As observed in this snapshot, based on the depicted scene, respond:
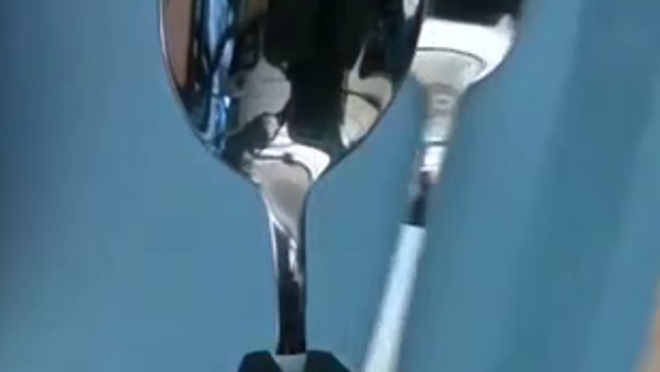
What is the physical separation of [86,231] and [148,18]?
5.5 cm

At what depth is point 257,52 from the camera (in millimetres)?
105

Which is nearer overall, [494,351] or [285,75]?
[285,75]

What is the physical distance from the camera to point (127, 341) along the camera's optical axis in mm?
171

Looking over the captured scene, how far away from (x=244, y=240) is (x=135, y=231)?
2.8 centimetres

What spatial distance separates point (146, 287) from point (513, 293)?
8.7cm

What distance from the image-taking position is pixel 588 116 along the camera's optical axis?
15.2 centimetres

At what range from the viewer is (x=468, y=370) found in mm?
160

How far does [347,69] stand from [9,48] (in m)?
0.106

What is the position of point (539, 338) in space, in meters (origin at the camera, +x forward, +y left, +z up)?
(0.155, -0.045, -0.033)

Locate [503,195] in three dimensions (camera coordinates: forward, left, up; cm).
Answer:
(15.8, -3.7, -0.3)

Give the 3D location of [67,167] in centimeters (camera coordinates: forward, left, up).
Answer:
(17.1, 6.7, 0.5)

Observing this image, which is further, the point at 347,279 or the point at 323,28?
the point at 347,279

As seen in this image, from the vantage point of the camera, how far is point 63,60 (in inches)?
6.66

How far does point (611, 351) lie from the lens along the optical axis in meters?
0.145

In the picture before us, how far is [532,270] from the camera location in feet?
0.516

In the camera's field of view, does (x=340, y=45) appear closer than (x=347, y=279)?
Yes

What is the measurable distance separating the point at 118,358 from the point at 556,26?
0.419ft

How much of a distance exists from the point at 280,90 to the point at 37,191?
0.096 m

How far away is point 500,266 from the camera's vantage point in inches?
6.25

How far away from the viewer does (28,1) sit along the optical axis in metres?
0.169
